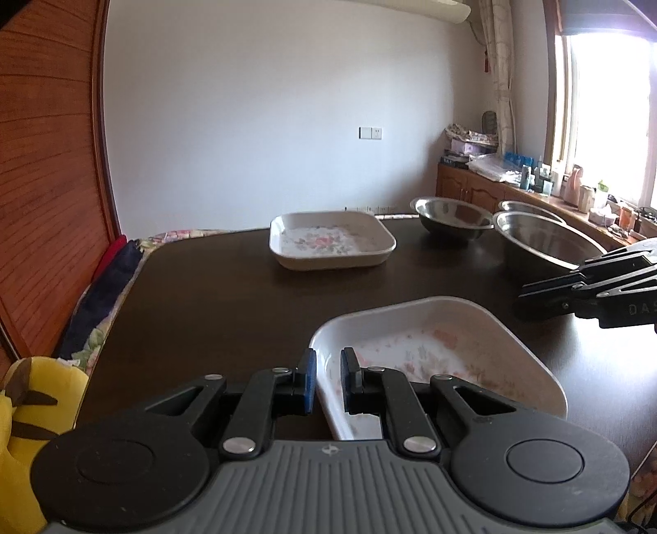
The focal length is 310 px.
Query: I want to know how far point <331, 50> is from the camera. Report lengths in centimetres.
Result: 172.4 cm.
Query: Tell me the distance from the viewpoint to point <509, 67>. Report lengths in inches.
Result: 60.5 in.
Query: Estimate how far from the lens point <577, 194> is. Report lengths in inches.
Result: 47.6 in.
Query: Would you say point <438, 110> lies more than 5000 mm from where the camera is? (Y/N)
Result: N.
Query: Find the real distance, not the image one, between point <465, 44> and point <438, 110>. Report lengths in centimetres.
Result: 72.4 cm.
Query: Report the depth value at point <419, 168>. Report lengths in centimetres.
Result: 229.5 cm.
